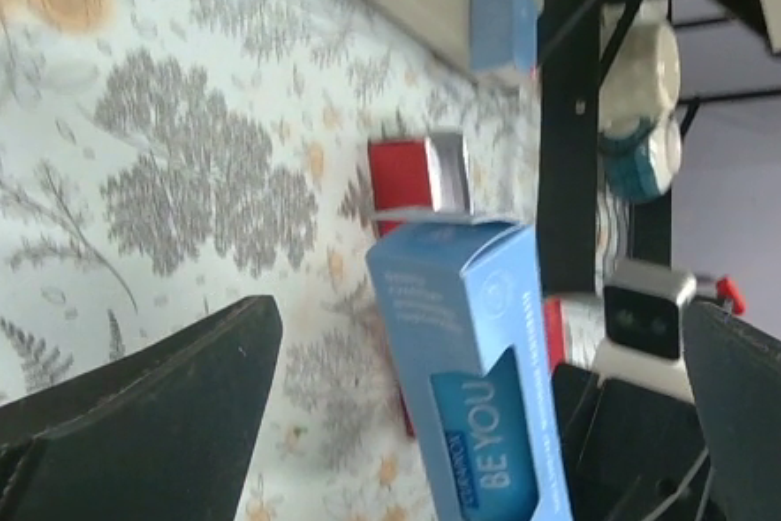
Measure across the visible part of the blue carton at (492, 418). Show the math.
Real size ≈ 4.5 cm
Opposite edges: (415, 429), (554, 410)
Size in pixels = √((554 − 415)² + (429 − 410)²) = 140 px
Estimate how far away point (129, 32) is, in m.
0.273
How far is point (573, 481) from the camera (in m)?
0.325
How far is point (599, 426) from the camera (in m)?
0.335
